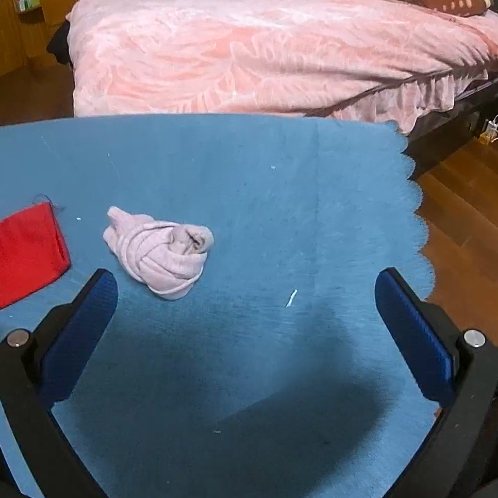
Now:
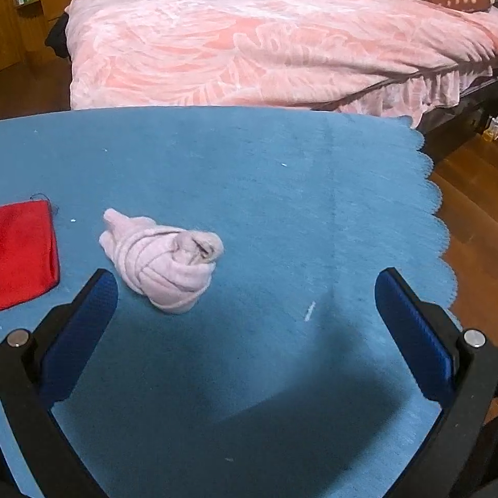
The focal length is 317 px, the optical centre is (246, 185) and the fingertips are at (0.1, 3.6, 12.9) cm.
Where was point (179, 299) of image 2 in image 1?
[174, 286]
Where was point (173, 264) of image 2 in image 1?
[169, 254]
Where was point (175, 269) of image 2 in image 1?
[171, 258]
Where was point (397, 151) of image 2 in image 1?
[382, 154]
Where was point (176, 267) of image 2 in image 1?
[171, 256]
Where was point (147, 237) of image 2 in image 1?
[146, 230]
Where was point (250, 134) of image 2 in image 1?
[244, 139]
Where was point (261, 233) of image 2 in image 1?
[251, 230]
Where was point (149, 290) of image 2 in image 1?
[148, 277]
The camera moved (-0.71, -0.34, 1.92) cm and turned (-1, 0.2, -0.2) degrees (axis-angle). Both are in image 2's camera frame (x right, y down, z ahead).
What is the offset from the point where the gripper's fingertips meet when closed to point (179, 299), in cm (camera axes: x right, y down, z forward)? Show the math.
In image 1: (174, 286)
Lens distortion: too large to triangulate
Depth by eye ≈ 14.2 cm
Right of the camera ≈ -3.2 cm
Down from the camera ≈ 5.4 cm
From the fingertips = (right, down, depth) - fingertips = (-3.2, 5.4, 14.2) - (0.1, 3.6, 12.9) = (-3.3, 1.8, 1.3) cm
Between the fingers? no
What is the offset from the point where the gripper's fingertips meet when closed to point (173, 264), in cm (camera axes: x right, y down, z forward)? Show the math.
In image 1: (169, 254)
Lens distortion: too large to triangulate
Depth by eye ≈ 14.1 cm
Right of the camera ≈ -3.4 cm
Down from the camera ≈ 3.7 cm
From the fingertips = (right, down, depth) - fingertips = (-3.4, 3.7, 14.1) - (0.1, 3.6, 12.9) = (-3.5, 0.1, 1.2) cm
Between the fingers? maybe
